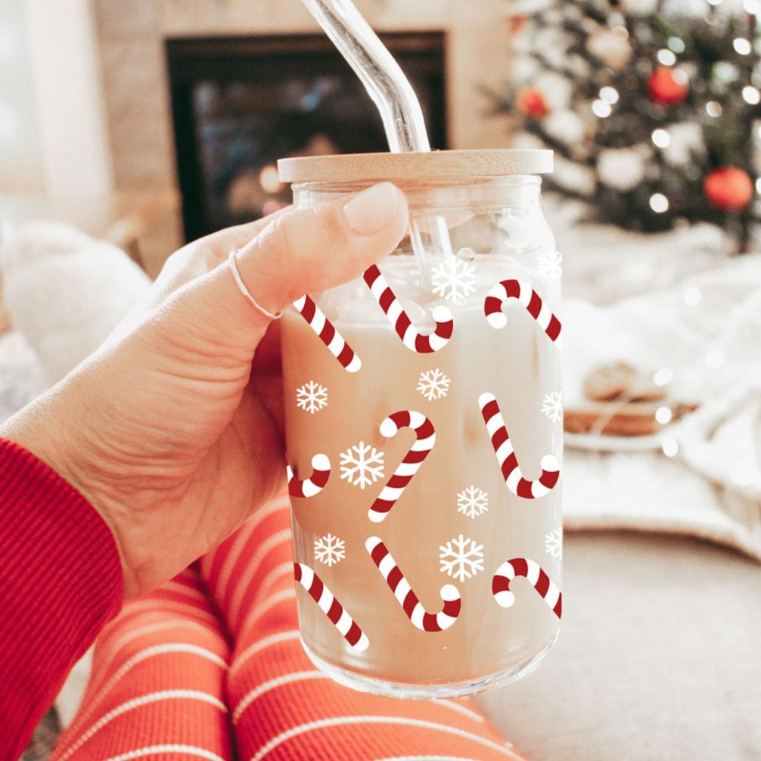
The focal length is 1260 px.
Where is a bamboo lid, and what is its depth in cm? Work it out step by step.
Location: (417, 164)
Edge pixels: (277, 169), (551, 159)
Size in the image = √((551 − 277)² + (169 − 159)²) = 274 px
Physical size ≈ 7.2 cm
Distance = focal length × physical size / size in the image = 1260 × 7.2 / 274 = 33.1 cm
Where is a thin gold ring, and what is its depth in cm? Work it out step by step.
Location: (246, 289)
Edge pixels: (228, 257), (270, 319)
Size in the image = √((270 − 228)² + (319 − 257)²) = 75 px
Physical size ≈ 2.2 cm
Distance = focal length × physical size / size in the image = 1260 × 2.2 / 75 = 37.0 cm
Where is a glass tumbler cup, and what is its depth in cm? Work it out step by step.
Location: (427, 432)
Edge pixels: (416, 694), (442, 154)
Size in the image = √((442 − 416)² + (694 − 154)²) = 541 px
Physical size ≈ 15.3 cm
Distance = focal length × physical size / size in the image = 1260 × 15.3 / 541 = 35.6 cm
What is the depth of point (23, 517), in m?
0.388
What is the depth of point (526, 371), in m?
0.355
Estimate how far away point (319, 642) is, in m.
0.379
